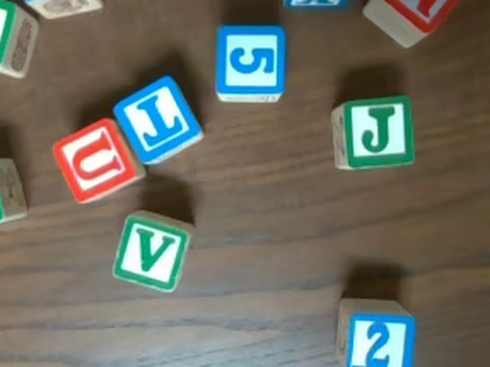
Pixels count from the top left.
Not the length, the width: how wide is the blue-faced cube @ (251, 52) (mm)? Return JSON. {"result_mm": 30}
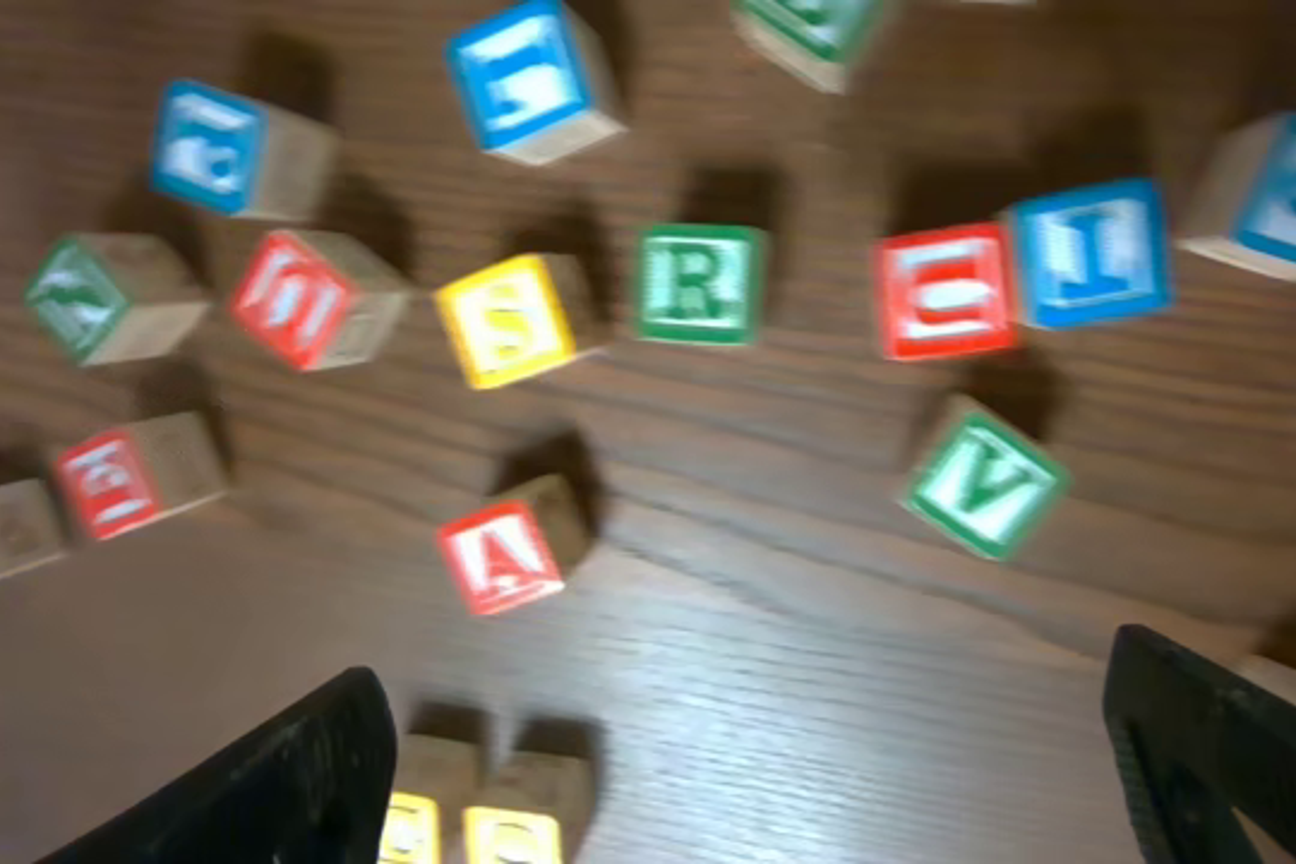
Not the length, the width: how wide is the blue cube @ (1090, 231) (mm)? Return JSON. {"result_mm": 33}
